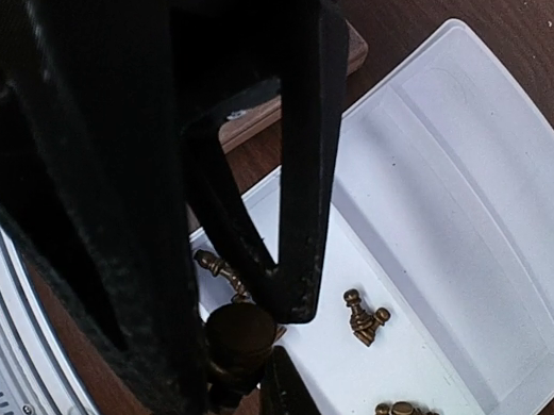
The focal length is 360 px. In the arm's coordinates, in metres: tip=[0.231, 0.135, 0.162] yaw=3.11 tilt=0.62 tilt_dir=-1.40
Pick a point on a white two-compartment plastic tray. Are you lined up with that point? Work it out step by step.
White two-compartment plastic tray: pixel (446, 223)
Where the gripper would land if lowered straight down: (233, 364)
Offset right in the picture ≈ 0.133 m
Offset up in the picture ≈ 0.039 m
Picture right, in the arm's axes = (cos(yaw), sin(yaw)) = (cos(3.11), sin(3.11)) = (-1.000, 0.032)
Picture up, in the arm's axes = (-sin(yaw), cos(yaw)) = (-0.032, -1.000)
Move = offset right * picture right + offset up * picture up = 0.133 * (-1.000, 0.032) + 0.039 * (-0.032, -1.000) = (-0.134, -0.035) m
Target = tip + move = (0.231, 0.135) + (-0.134, -0.035) = (0.097, 0.100) m
Length of the move = sqrt((-0.134)^2 + (-0.035)^2) = 0.138 m
Lined up (within 0.02 m)? 0.138 >= 0.02, so no
